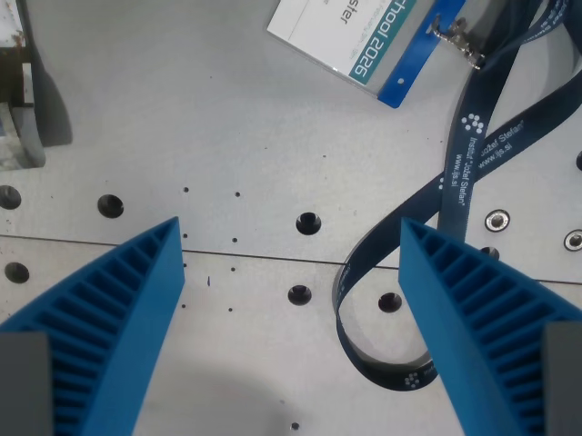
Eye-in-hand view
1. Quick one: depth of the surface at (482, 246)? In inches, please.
15.9 in.
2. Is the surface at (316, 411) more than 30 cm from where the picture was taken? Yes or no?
Yes.
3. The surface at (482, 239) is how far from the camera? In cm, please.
40.0 cm.
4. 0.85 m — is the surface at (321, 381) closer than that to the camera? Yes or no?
Yes.
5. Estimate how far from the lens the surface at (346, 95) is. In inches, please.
14.0 in.
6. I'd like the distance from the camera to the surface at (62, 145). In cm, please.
37.0 cm.
